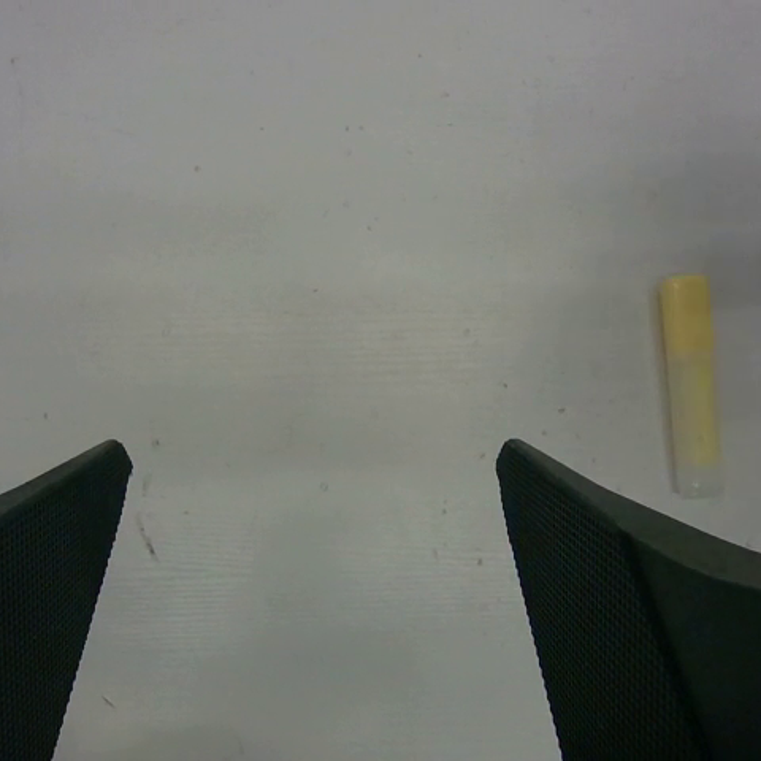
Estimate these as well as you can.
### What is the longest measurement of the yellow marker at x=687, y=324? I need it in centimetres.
It comes to about 11.7 centimetres.

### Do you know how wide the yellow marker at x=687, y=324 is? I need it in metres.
Maybe 0.026 metres.

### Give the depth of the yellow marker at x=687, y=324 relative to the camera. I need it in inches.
The depth is 12.7 inches.

